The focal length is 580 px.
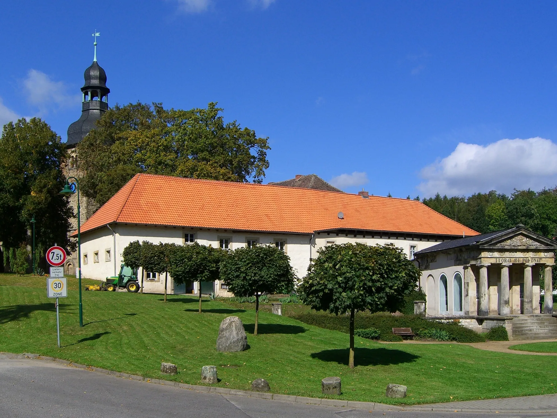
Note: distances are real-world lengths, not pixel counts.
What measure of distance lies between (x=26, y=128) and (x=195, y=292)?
1967 cm

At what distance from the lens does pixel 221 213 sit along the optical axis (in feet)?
132

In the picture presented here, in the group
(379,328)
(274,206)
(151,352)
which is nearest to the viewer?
(151,352)

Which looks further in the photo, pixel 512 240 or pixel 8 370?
pixel 512 240

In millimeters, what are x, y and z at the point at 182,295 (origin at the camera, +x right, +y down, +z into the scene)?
(-5756, 5214, 34943)

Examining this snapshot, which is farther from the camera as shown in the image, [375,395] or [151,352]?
[151,352]

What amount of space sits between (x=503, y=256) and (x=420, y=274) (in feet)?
50.3

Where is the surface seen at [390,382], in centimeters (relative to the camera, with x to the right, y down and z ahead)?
(292, 450, 1506)

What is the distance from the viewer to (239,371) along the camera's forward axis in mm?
15649

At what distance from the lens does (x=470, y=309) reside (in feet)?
102

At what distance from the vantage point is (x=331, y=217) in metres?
43.1

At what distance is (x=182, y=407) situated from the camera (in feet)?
38.2

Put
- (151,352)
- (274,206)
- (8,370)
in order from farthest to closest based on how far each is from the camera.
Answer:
1. (274,206)
2. (151,352)
3. (8,370)

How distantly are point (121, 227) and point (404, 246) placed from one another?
20.7m

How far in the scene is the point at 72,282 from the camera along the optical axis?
3517cm

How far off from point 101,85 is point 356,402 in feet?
210

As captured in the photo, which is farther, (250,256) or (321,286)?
(250,256)

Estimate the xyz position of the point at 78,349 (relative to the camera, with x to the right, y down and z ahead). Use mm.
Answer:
(-6263, 4396, 18131)

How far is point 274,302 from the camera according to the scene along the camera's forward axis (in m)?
31.6

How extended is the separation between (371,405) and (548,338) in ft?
65.7

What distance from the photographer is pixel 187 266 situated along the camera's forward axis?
24.5 m

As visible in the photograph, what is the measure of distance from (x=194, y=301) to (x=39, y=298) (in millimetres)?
7930

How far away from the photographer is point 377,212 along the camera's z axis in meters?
45.4
